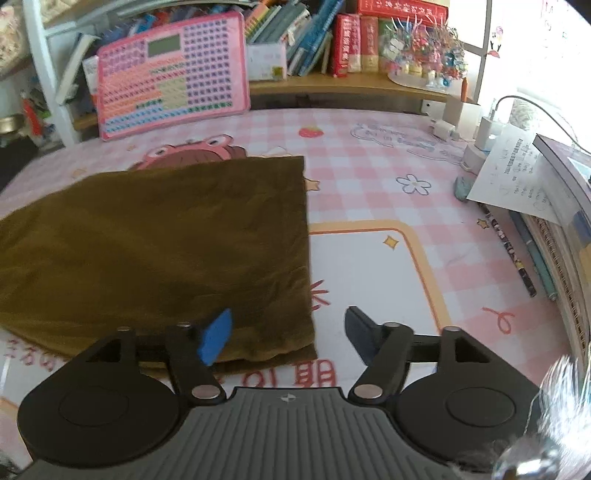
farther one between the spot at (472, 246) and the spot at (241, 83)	spot at (241, 83)
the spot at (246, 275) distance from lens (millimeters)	204
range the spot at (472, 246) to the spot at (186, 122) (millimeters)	491
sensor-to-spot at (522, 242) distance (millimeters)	227
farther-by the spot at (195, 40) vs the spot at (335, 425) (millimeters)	344
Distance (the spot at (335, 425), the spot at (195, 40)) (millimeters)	573
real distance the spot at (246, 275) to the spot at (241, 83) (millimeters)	393
